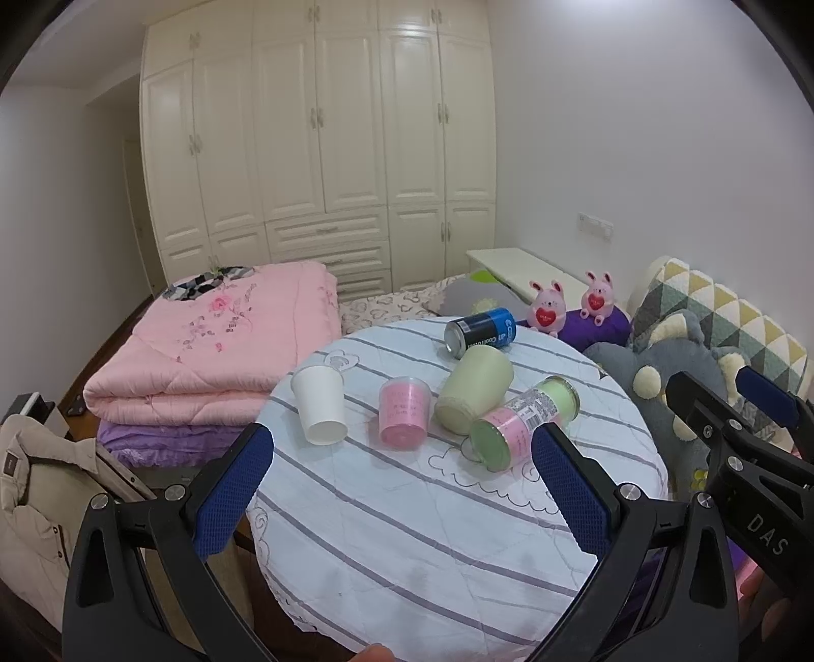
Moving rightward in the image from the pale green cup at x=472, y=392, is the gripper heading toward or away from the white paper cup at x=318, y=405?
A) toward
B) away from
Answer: B
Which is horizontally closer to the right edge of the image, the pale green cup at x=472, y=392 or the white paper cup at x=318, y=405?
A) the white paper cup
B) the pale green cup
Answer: B
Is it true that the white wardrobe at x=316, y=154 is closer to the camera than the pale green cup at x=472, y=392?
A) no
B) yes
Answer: A
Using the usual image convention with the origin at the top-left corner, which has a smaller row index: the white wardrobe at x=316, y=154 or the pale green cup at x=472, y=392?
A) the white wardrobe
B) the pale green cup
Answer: A
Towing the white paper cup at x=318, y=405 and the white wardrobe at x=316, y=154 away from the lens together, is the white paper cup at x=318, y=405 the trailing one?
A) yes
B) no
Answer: A
